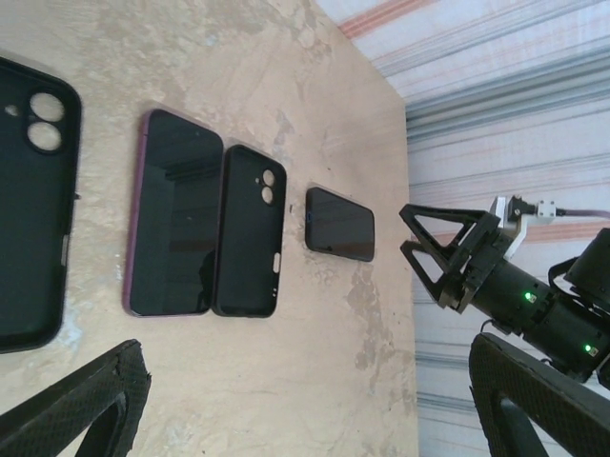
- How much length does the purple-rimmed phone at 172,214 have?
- 147 mm
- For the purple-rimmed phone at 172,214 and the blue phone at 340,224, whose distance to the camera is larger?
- The blue phone
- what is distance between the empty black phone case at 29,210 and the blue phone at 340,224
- 327 mm
